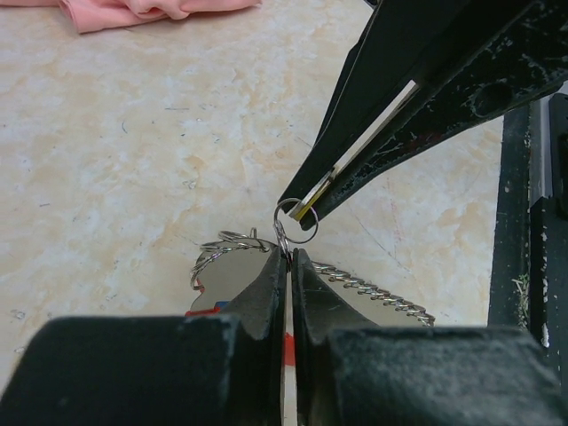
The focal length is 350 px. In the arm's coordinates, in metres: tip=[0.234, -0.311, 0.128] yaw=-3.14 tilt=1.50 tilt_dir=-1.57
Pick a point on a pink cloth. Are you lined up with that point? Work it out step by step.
Pink cloth: at (91, 15)
Spot straight below the gripper: (290, 258)
Gap right in the image ≈ -0.234 m
Gap up in the image ≈ 0.351 m
Image right, in the arm's axes = (cos(yaw), sin(yaw)) = (cos(-3.14), sin(-3.14)) = (-1.000, -0.002)
Image up, in the arm's axes = (-sin(yaw), cos(yaw)) = (0.002, -1.000)
Move = gap right × image right + gap up × image up = -0.234 × (-1.000, -0.002) + 0.351 × (0.002, -1.000) = (0.235, -0.351) m
New position = tip + move = (0.234, -0.311) + (0.235, -0.351) = (0.469, -0.662) m
Distance to move = √(0.235² + (-0.351)²) = 0.422 m
Lined up (within 0.02 m)? 0.422 ≥ 0.02, so no
